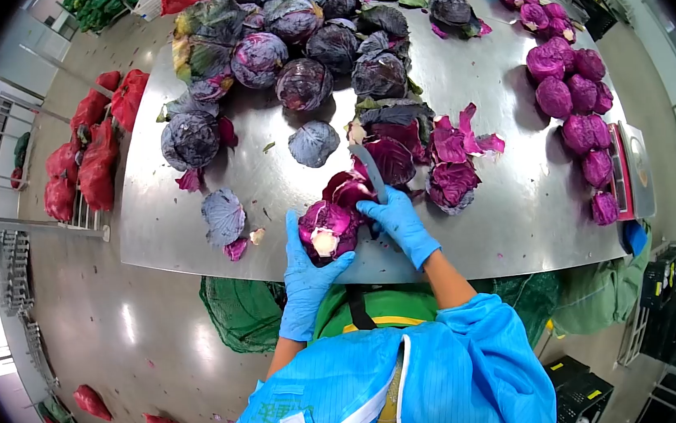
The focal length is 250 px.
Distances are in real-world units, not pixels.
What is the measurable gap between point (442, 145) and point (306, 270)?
13.79 inches

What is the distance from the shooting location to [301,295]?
0.37 m

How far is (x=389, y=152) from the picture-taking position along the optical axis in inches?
17.15

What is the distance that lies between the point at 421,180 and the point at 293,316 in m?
0.34

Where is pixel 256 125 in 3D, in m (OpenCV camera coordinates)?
(-0.185, -0.195, 0.533)

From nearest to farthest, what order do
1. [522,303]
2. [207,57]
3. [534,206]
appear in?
[207,57] → [534,206] → [522,303]

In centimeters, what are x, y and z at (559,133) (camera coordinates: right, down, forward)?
(60.5, -22.0, 47.0)

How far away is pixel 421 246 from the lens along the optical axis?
1.189 feet

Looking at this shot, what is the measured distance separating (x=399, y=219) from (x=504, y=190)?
28.7 cm

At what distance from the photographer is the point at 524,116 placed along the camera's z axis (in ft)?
1.57

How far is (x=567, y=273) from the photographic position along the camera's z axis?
714 millimetres

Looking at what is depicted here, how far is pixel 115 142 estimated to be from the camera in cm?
142.6

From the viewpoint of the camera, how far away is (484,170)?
1.551 ft

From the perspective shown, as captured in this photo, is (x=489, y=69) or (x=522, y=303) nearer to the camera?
(x=489, y=69)

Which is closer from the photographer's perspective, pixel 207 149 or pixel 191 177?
pixel 207 149

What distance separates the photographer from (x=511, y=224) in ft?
1.51

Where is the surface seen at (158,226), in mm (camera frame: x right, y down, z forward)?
(-455, 35, 526)

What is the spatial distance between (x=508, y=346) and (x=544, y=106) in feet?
1.85

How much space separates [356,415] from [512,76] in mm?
768

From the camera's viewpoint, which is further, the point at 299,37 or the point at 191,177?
the point at 191,177

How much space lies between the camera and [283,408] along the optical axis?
184 mm

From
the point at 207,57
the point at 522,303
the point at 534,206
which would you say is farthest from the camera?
the point at 522,303

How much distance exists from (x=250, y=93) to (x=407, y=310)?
0.59 m
